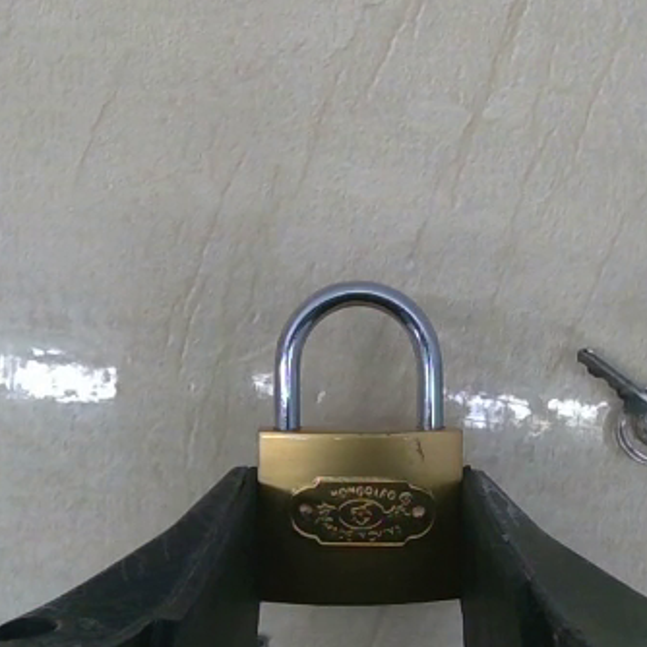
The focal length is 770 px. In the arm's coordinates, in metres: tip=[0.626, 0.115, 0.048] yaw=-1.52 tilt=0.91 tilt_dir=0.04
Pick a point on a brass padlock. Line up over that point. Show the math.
Brass padlock: at (357, 504)
Where the gripper would land: (362, 486)
Error right in the picture: about -0.001 m
Error up in the picture: about -0.001 m
Picture right, in the arm's axes = (cos(yaw), sin(yaw)) = (cos(-1.52), sin(-1.52)) = (0.051, -0.999)
Picture up, in the arm's axes = (-sin(yaw), cos(yaw)) = (0.999, 0.051)
Move = error right * picture right + error up * picture up = -0.001 * (0.051, -0.999) + (-0.001) * (0.999, 0.051) = (-0.001, 0.001) m
Goal = tip + move = (0.626, 0.115) + (-0.001, 0.001) = (0.625, 0.116) m
Length of the move = sqrt((-0.001)^2 + 0.001^2) = 0.001 m
Lined up to begin with (within 0.02 m)? 0.001 < 0.02, so yes
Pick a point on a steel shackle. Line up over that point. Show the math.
Steel shackle: at (291, 365)
Where the gripper would land: (362, 486)
Error right in the picture: about -0.014 m
Error up in the picture: about 0.024 m
Picture right, in the arm's axes = (cos(yaw), sin(yaw)) = (cos(-1.52), sin(-1.52)) = (0.051, -0.999)
Picture up, in the arm's axes = (-sin(yaw), cos(yaw)) = (0.999, 0.051)
Move = error right * picture right + error up * picture up = -0.014 * (0.051, -0.999) + 0.024 * (0.999, 0.051) = (0.023, 0.015) m
Goal = tip + move = (0.626, 0.115) + (0.023, 0.015) = (0.649, 0.130) m
Length of the move = sqrt(0.023^2 + 0.015^2) = 0.027 m
Lined up to begin with (within 0.02 m)? 0.027 >= 0.02, so no
